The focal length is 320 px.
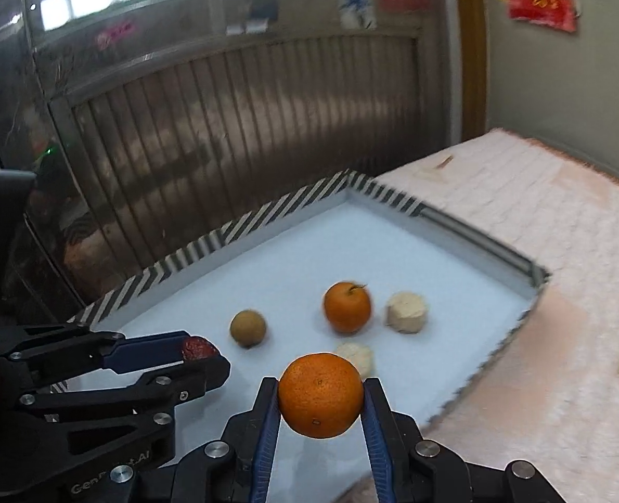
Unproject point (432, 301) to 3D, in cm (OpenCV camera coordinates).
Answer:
(8.9, 3.4, 21.8)

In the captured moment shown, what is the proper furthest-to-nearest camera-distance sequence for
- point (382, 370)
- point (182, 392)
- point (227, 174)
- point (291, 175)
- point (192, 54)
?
point (291, 175) → point (227, 174) → point (192, 54) → point (382, 370) → point (182, 392)

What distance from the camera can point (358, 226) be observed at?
30.4 centimetres

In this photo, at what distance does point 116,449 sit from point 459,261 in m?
0.260

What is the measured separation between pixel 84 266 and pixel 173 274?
0.180 m

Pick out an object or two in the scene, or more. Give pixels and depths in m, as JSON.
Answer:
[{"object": "orange", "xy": [320, 394], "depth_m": 0.100}, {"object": "red date", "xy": [198, 347], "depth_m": 0.169}]

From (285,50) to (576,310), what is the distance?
1.506ft

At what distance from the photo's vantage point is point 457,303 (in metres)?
0.213

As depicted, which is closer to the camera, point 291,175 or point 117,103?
point 117,103

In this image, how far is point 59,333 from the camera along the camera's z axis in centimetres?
13.2

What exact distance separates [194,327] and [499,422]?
0.220 meters

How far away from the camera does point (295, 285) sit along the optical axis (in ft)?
0.825

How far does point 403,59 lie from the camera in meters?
0.525

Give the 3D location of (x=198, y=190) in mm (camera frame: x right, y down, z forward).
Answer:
(-147, -85, 409)

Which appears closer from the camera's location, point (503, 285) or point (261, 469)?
point (261, 469)

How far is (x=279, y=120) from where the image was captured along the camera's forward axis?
441 millimetres

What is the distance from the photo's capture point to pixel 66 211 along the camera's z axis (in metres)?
0.296

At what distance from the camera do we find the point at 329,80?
1.504 ft
